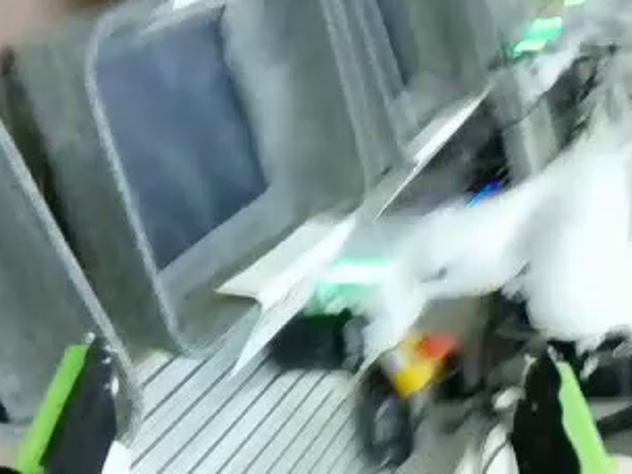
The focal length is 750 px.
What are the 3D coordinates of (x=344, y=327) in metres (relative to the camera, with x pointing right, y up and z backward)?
(0.035, -0.110, -0.911)

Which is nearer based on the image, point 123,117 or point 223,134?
point 123,117

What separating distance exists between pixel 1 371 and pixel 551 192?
2.218ft

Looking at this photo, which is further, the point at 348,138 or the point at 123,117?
the point at 348,138

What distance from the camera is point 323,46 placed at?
63.6cm

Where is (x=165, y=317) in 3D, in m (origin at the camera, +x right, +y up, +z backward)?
(-0.091, -0.049, -0.448)

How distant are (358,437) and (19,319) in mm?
738

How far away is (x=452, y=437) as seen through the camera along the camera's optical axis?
1.209 metres

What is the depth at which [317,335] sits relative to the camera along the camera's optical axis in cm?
90.2

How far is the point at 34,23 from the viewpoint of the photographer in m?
0.477

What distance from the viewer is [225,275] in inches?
22.75

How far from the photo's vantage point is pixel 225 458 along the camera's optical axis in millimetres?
825

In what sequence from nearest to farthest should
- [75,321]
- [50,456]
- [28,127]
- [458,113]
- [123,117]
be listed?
1. [50,456]
2. [75,321]
3. [28,127]
4. [123,117]
5. [458,113]

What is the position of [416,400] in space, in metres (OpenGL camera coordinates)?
(0.165, -0.265, -1.198)

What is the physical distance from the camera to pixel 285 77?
65.6 cm

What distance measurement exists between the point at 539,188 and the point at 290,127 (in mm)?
391

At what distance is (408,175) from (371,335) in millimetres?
354

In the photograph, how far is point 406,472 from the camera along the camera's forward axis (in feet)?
3.785

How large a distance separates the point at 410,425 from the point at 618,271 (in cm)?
50.6

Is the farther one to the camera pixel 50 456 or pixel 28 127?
pixel 28 127

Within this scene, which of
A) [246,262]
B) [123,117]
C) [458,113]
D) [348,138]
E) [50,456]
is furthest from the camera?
[458,113]

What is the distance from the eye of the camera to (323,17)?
622mm

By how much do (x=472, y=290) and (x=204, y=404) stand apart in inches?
14.39
